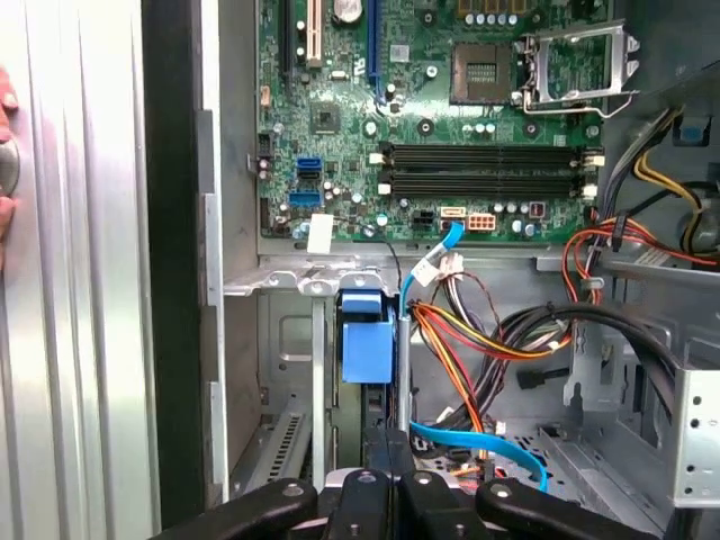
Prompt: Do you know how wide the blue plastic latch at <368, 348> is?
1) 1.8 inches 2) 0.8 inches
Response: 2) 0.8 inches

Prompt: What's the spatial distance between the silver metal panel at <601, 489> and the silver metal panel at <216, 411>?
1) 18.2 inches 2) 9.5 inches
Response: 2) 9.5 inches

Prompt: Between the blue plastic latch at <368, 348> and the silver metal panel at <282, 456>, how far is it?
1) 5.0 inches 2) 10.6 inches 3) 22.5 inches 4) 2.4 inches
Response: 1) 5.0 inches

